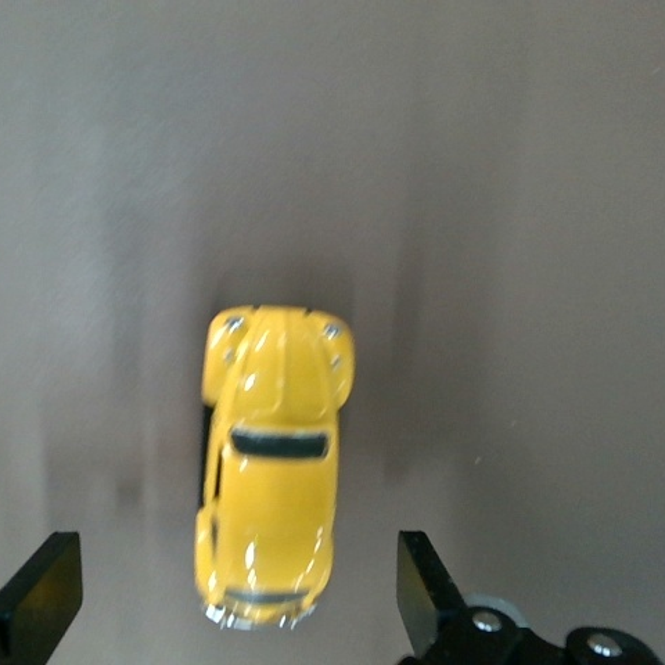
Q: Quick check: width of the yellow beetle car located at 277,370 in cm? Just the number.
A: 4.2
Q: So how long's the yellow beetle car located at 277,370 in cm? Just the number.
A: 10.2
